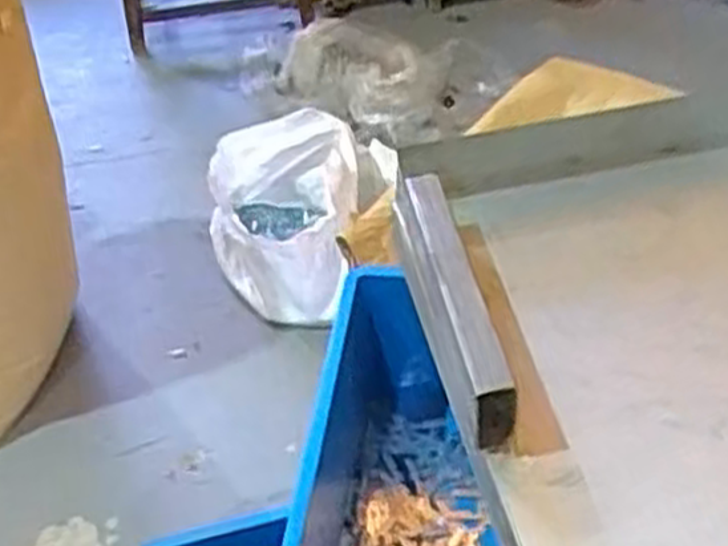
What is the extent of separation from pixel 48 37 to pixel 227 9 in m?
0.463

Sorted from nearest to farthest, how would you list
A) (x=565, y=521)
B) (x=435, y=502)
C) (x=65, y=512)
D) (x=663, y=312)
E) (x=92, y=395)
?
1. (x=565, y=521)
2. (x=663, y=312)
3. (x=435, y=502)
4. (x=65, y=512)
5. (x=92, y=395)

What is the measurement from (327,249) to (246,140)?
0.314 m

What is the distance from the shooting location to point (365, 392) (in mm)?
1266

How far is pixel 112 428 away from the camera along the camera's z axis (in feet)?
5.254

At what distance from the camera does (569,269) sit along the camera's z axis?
0.583m

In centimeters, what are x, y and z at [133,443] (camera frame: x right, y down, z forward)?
(-34.8, 25.7, 159.1)

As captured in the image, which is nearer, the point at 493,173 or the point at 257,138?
the point at 493,173

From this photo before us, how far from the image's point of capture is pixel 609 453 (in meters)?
0.488

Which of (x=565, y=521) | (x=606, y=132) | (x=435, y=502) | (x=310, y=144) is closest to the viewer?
(x=565, y=521)

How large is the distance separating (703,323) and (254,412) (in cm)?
115.0

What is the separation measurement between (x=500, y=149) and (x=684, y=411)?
0.208 meters

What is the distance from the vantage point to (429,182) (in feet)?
1.944

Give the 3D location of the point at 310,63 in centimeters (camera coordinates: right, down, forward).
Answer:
(-12.7, -49.5, 244.7)

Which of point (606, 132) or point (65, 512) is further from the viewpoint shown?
point (65, 512)

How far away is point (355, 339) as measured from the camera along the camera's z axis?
124.1cm

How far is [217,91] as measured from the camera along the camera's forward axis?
2523 millimetres

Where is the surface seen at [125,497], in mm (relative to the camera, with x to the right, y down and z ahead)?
(-345, 324, 1525)

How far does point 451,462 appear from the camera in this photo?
4.081ft

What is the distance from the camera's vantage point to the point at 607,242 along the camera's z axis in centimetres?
59.7

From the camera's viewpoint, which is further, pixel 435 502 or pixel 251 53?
pixel 251 53

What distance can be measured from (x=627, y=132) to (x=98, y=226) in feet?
5.152

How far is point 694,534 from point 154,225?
1.691 metres
